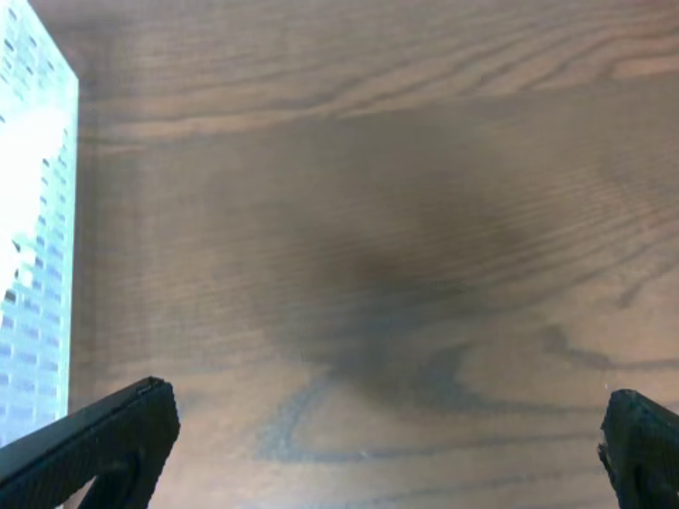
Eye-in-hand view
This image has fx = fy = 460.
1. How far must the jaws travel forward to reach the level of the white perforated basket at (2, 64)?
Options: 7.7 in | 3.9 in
7.7 in
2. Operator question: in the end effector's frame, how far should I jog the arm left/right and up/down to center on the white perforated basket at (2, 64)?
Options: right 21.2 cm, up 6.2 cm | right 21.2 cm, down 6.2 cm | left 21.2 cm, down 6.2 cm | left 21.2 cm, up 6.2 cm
left 21.2 cm, up 6.2 cm
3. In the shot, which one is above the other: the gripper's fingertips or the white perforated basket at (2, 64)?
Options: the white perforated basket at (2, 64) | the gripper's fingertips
the white perforated basket at (2, 64)
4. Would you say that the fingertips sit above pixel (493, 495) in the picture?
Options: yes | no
yes
